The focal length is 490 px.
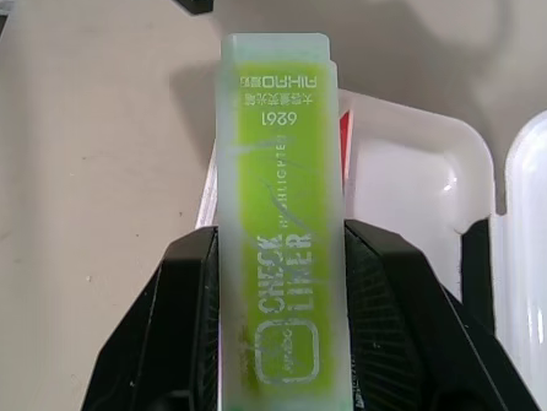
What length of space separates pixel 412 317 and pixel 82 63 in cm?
15.7

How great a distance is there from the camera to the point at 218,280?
0.295 feet

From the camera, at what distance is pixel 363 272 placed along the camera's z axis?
86 millimetres

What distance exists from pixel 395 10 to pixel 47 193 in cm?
16.6

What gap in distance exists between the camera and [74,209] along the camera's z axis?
160mm

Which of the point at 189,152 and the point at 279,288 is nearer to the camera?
the point at 279,288

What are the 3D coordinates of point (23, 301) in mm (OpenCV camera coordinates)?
(-78, 30, 147)

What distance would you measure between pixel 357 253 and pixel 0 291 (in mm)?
118

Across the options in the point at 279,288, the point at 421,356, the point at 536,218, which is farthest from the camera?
the point at 536,218

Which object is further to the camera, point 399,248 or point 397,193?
point 397,193

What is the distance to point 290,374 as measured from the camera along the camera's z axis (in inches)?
3.44

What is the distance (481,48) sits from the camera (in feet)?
0.731

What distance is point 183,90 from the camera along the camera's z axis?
0.182 meters

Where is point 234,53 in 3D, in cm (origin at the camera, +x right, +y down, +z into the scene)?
(-0.8, -3.2, 10.2)

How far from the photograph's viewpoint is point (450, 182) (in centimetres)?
20.3

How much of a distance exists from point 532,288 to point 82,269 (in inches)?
5.99

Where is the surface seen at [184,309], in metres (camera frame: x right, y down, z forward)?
(-0.013, 0.015, 0.068)

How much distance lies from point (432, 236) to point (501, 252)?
0.082 ft

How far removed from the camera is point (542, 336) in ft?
0.547

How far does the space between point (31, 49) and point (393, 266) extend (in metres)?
0.160

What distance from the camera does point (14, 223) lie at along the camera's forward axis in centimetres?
15.5

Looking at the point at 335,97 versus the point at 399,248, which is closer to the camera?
the point at 399,248

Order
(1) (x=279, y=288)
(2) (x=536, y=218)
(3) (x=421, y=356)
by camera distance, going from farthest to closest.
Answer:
(2) (x=536, y=218), (1) (x=279, y=288), (3) (x=421, y=356)
